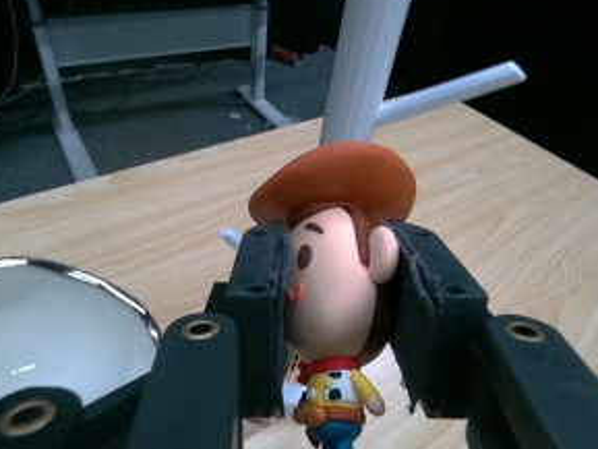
| direct distance the surface at (145,25)–the small cowboy figurine seen at (338,286) | 160 centimetres |
| range to the small cowboy figurine seen at (338,286) | 9 centimetres |
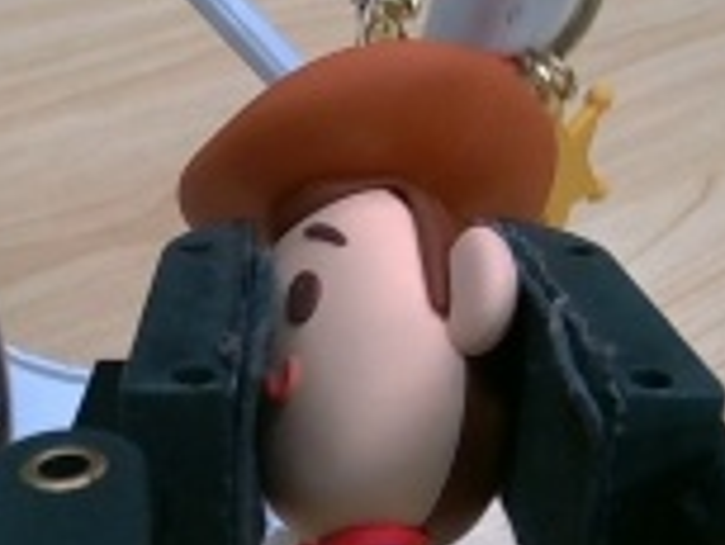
| direct distance the surface at (613,40)–the surface at (49,409) | 25 centimetres |
| range to the surface at (182,338) | 8 centimetres |
